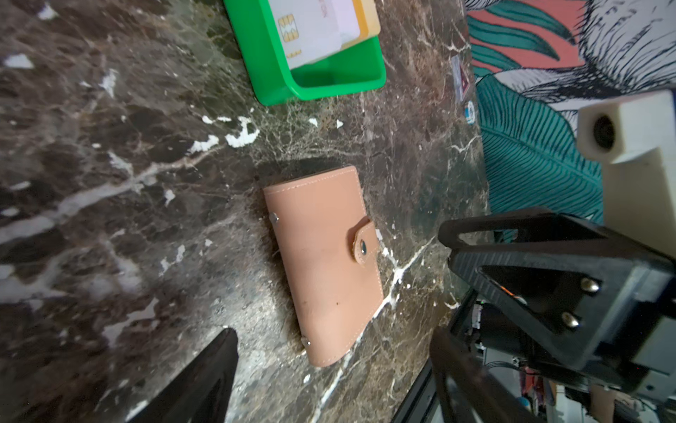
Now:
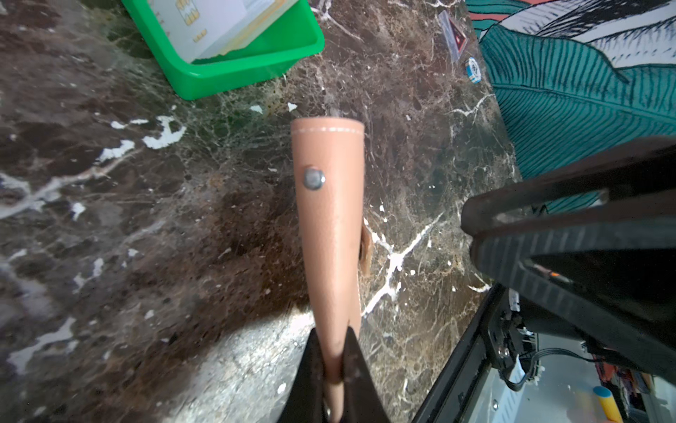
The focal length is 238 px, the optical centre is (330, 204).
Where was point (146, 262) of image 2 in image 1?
[218, 253]
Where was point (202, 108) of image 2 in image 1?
[273, 114]
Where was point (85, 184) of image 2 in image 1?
[176, 172]
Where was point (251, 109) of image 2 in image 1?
[309, 121]
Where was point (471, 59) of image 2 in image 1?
[470, 102]
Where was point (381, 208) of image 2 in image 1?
[393, 226]
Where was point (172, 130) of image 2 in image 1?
[249, 131]
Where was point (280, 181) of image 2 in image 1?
hidden
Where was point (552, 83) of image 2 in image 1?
[527, 137]
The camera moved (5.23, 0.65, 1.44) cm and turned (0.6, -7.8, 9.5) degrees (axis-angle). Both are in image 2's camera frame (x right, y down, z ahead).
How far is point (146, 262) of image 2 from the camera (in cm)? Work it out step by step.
In image 1: (218, 253)
Lens distortion: small
Without the rotation = (218, 253) rotated by (-0.6, 7.8, -9.5) degrees = (264, 267)
Parallax in x = 264 − 146 = 118 px
Pixels from centre = 264 − 330 = -66 px
Depth = (focal length × move right − pixels from centre × move ahead) / parallax = (238 × 5.23 − (-66) × 1.44) / 118 = (1244.74 − (-95.04)) / 118 = 1339.78 / 118 = 11.4 cm
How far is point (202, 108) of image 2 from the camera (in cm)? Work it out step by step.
In image 1: (273, 114)
Lens distortion: small
Without the rotation = (273, 114) rotated by (-0.6, 7.8, -9.5) degrees = (293, 127)
Parallax in x = 293 − 202 = 91 px
Pixels from centre = 293 − 330 = -37 px
Depth = (focal length × move right − pixels from centre × move ahead) / parallax = (238 × 5.23 − (-37) × 1.44) / 91 = (1244.74 − (-53.28)) / 91 = 1298.02 / 91 = 14.3 cm
